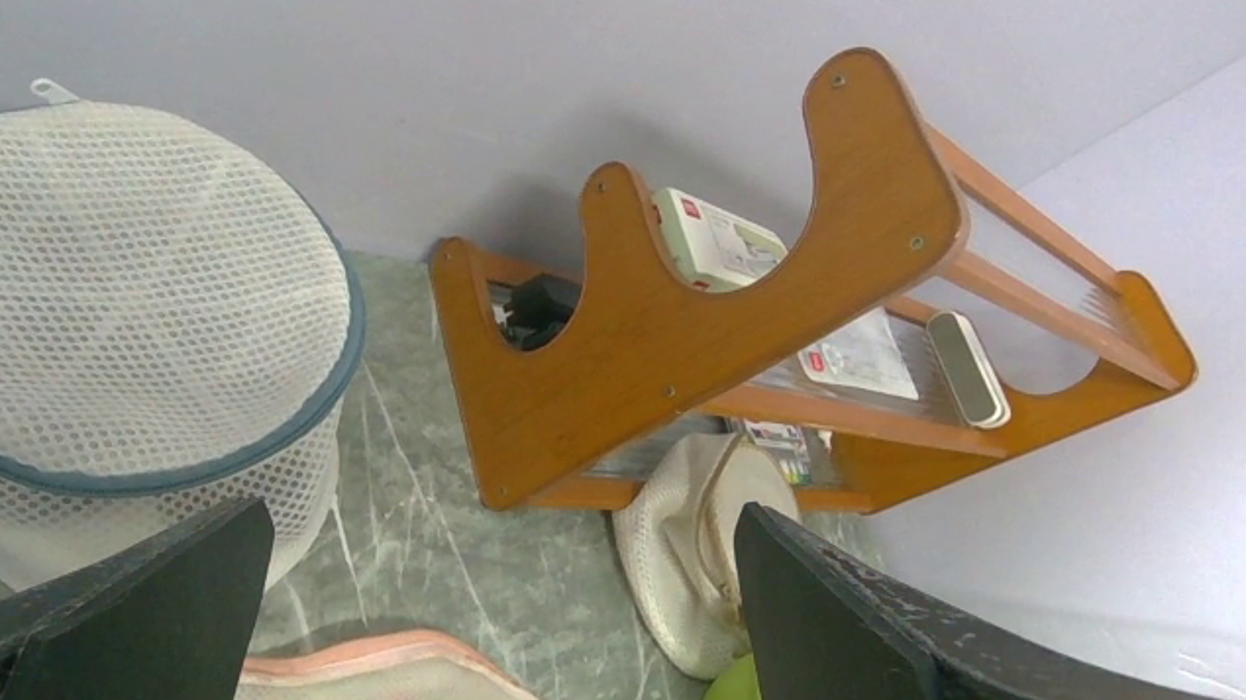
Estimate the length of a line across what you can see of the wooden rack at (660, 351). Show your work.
Physical span ≈ 37.9 cm
Edge pixels: (467, 439), (1037, 211)
Apparent span = √((1037 − 467)² + (439 − 211)²) = 614 px
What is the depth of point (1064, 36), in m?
0.598
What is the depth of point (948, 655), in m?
0.081
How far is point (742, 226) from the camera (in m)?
0.487
